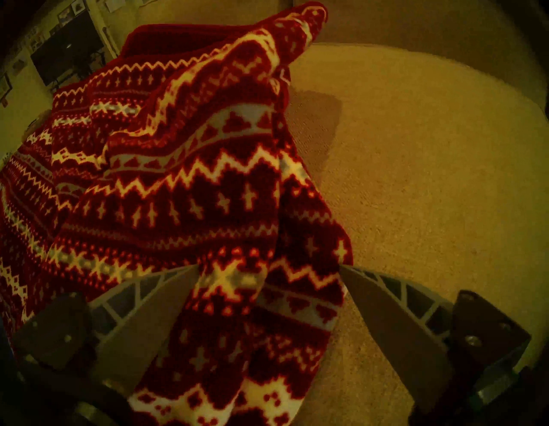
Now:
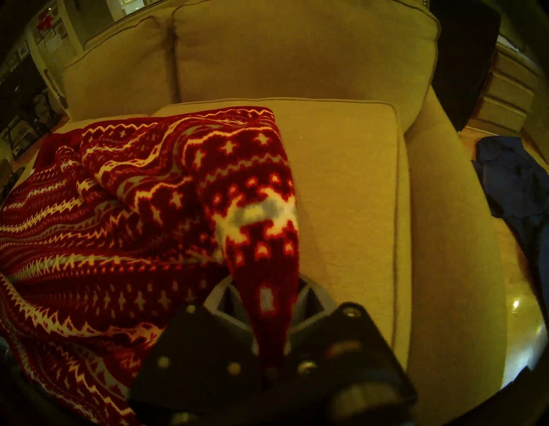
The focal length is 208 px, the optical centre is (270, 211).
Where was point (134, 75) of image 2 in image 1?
[240, 10]
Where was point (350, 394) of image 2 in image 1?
on the gripper
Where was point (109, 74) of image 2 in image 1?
[206, 8]
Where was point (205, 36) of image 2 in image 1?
out of view
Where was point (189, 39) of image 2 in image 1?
out of view
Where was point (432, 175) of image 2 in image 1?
out of view
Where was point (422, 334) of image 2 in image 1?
out of view
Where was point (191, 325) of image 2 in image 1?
on the gripper
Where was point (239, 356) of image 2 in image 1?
on the gripper
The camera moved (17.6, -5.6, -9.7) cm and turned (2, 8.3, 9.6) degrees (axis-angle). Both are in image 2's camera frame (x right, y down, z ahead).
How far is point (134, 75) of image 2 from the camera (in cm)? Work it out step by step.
In image 1: (240, 10)
Lens distortion: too large to triangulate
Depth ≈ 52.1 cm
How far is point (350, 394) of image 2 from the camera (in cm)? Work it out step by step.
In image 1: it moves with the camera, so can't triangulate
Depth ≈ 4.3 cm
